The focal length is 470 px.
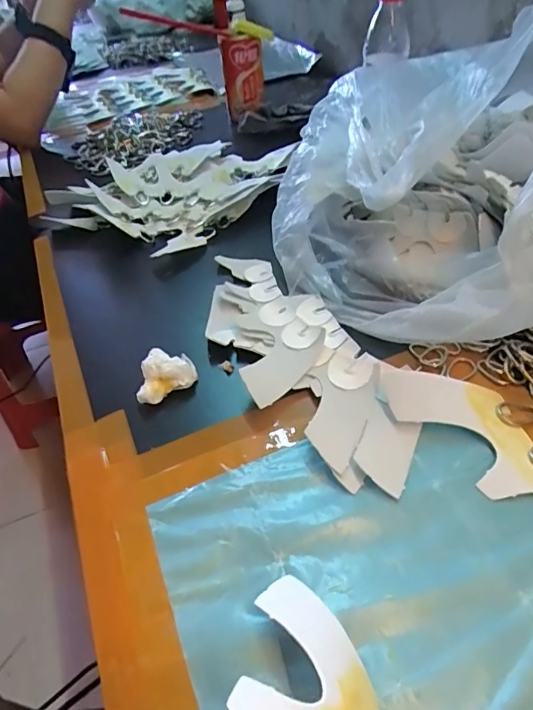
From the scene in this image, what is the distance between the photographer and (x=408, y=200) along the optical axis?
18.12 inches

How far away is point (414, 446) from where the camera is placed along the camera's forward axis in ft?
1.066

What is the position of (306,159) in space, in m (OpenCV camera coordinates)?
(0.042, -0.204, 0.488)

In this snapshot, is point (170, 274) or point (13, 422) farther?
point (13, 422)

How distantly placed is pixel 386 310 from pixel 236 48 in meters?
0.522

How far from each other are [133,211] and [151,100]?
0.407m

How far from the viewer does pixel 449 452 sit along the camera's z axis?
0.321m

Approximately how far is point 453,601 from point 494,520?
0.192ft

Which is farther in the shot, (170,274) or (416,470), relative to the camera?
(170,274)

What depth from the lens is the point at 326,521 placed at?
0.298m

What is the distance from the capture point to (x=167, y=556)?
289 mm

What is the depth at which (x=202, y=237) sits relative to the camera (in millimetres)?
520

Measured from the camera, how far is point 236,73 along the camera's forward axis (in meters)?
0.716

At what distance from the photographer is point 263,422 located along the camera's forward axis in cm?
35.5

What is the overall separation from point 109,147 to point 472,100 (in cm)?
50.9

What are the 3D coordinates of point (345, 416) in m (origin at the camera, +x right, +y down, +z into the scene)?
(0.058, 0.045, 0.342)

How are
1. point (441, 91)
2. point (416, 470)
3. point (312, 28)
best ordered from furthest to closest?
1. point (312, 28)
2. point (441, 91)
3. point (416, 470)

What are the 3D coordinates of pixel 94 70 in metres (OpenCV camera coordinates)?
(-0.377, -0.626, 1.031)

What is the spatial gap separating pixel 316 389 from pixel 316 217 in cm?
20.1

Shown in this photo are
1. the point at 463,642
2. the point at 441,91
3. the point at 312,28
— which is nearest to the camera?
the point at 463,642

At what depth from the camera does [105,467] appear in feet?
1.102

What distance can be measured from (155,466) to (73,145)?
61.5cm

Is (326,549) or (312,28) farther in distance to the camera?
(312,28)
